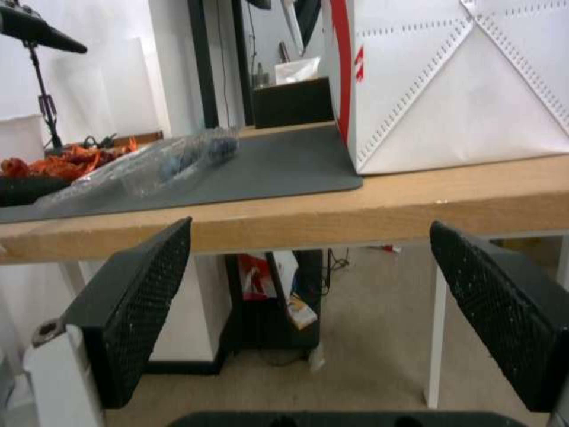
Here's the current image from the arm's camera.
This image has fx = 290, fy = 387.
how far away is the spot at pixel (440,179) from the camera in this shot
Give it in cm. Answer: 25.1 cm
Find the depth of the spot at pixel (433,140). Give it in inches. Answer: 10.6 in
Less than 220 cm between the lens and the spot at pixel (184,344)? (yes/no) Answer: yes
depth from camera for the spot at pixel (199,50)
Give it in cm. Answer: 100.9 cm
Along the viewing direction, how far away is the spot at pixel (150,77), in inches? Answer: 34.7 in
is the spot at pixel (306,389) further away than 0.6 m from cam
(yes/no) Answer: yes
